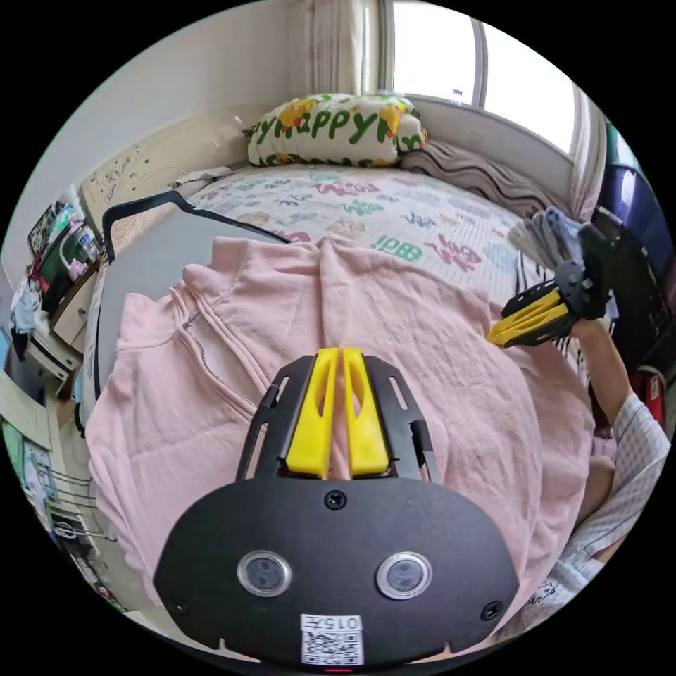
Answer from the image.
Could you check if pixel (489,290) is closer to the camera than 90 centimetres? Answer: Yes
Could you check if pixel (425,367) is closer to the camera than 50 centimetres? Answer: Yes
Could you check if pixel (433,389) is closer to the camera than 53 centimetres? Answer: Yes
Could you check if pixel (287,265) is closer to the camera than 80 centimetres? Answer: Yes
Could you check if pixel (186,408) is closer to the camera than 50 centimetres? Answer: Yes
Could you check if pixel (455,306) is closer to the camera than 70 centimetres? Answer: Yes
